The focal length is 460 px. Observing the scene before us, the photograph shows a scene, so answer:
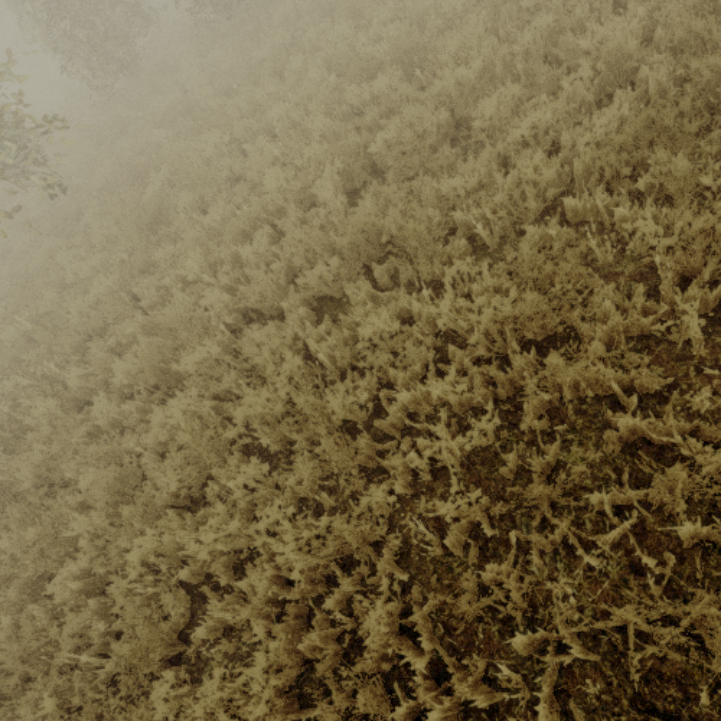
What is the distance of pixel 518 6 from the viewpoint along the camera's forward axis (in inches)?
275

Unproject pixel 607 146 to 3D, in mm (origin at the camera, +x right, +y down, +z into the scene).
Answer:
(2430, -2087, 4481)

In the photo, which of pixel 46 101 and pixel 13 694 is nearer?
pixel 13 694

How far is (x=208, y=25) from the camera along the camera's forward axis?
12.9 m

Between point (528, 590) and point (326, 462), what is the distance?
89.4 inches

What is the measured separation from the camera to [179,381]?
648 centimetres

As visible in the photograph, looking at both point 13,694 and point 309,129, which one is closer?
point 13,694

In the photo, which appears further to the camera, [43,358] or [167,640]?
[43,358]

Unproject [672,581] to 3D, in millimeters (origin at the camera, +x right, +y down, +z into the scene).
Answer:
(2076, 1470, 2906)

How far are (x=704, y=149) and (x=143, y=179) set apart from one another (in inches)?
401

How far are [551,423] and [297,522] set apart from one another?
2.45m

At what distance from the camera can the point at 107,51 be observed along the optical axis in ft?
41.7

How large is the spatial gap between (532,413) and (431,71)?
620 centimetres

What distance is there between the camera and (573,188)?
16.2 feet

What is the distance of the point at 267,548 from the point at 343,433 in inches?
51.9

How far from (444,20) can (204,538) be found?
8.33 m

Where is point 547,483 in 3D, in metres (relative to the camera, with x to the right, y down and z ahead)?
(1.50, 0.99, 3.59)

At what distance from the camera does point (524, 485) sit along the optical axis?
367 centimetres

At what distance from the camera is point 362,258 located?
559 cm

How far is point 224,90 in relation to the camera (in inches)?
414

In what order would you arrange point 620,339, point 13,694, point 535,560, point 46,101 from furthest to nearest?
point 46,101
point 13,694
point 620,339
point 535,560

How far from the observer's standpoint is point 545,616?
315 centimetres

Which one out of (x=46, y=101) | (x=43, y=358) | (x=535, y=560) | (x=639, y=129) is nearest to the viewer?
(x=535, y=560)
